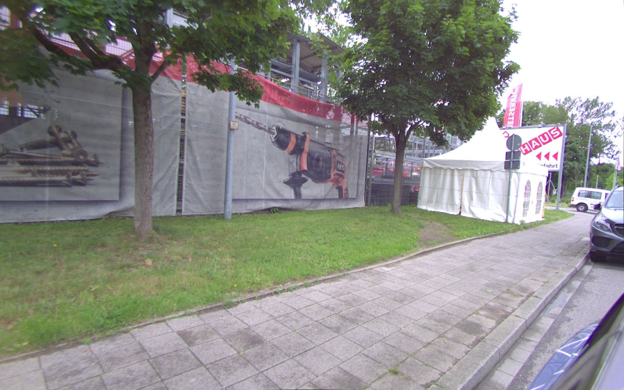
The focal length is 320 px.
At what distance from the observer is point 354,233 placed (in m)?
7.72

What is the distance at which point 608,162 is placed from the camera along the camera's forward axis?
67.5m

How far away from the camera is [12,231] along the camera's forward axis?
5297 mm

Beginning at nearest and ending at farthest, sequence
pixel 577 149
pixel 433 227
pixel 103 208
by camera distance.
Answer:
pixel 103 208 → pixel 433 227 → pixel 577 149

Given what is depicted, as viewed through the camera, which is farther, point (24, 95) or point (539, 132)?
point (539, 132)

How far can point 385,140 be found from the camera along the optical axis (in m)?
15.5

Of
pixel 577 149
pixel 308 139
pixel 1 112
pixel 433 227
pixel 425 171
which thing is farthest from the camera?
pixel 577 149

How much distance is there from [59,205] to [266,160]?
5320mm

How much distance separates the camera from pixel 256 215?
369 inches

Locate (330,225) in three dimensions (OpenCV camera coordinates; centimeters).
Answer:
(60, 86, 850)

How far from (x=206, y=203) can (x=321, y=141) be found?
4862 mm

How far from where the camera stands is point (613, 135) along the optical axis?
55.8 m

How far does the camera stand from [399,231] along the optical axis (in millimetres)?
8203

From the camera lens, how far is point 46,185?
644cm

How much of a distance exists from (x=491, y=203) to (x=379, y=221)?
626 centimetres

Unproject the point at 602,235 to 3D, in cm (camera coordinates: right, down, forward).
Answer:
(646, 93, 708)

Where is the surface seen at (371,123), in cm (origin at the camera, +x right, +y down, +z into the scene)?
(254, -257, 1284)

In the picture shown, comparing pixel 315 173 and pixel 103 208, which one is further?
pixel 315 173

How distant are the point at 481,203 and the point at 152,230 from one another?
12.3 meters

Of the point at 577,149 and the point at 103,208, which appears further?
the point at 577,149

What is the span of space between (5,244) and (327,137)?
9.25m

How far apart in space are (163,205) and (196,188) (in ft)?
3.07

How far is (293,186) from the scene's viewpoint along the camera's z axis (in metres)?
11.0
